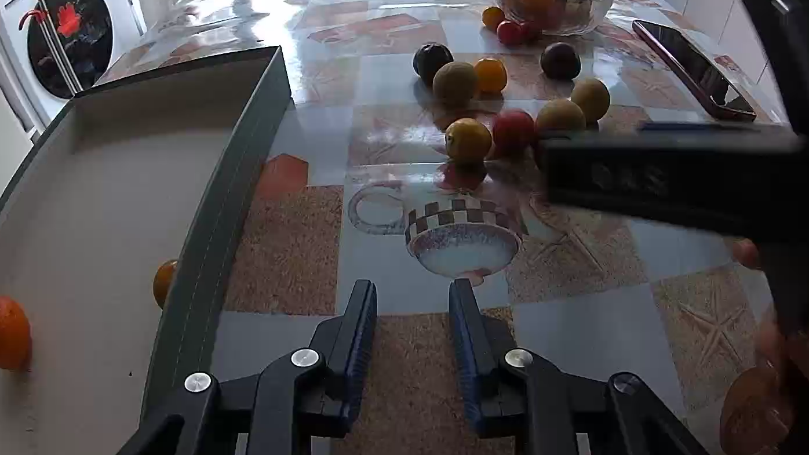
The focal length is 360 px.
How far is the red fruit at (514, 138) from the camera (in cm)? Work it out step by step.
Physical span ≈ 2.3 cm
Edges: (514, 109), (514, 155)
Apparent span = 155 - 109 = 46 px
Depth = focal length × physical span / apparent span = 360 × 2.3 / 46 = 18.0 cm
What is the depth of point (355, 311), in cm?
9.9
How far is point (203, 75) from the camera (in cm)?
19.5
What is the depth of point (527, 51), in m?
0.254
